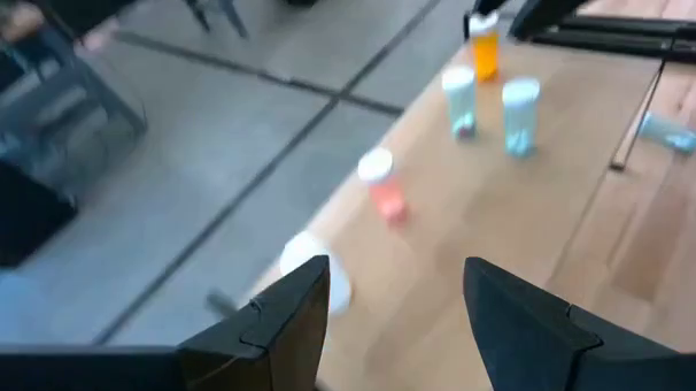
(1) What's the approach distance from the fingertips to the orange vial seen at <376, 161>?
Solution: 0.177 m.
